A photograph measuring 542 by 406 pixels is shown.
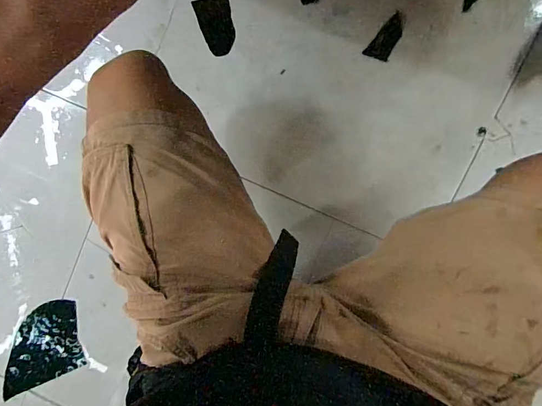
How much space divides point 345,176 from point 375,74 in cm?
19.0

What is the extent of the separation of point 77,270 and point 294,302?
529 millimetres

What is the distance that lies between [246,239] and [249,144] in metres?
0.27

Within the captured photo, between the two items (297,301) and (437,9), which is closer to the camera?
(297,301)

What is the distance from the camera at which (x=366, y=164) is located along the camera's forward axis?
69.8 cm

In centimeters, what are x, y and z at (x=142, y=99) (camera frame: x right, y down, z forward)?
(-14.5, -11.6, 39.4)

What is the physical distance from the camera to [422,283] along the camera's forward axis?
41.8 centimetres

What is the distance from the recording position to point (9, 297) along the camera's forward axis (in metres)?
0.73

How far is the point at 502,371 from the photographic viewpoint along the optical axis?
0.38m

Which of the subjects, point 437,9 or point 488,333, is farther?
point 437,9

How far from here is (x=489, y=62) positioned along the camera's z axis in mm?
657

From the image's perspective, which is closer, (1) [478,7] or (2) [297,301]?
(2) [297,301]

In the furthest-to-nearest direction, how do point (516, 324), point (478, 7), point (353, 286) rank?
point (478, 7) > point (353, 286) > point (516, 324)

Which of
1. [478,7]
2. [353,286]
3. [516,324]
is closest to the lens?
[516,324]

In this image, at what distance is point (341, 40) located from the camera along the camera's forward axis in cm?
65.6

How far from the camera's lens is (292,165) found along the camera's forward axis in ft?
2.28

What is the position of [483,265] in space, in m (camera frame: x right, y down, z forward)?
(0.201, 0.058, 0.385)

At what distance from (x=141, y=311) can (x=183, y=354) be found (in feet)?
0.22

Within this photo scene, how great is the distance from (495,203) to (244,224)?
26.1cm

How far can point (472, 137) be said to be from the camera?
0.68 metres

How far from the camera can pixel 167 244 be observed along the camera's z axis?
1.256ft

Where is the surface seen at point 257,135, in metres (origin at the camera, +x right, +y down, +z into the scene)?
(-0.026, -0.124, 0.661)

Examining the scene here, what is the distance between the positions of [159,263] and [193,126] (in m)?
0.16
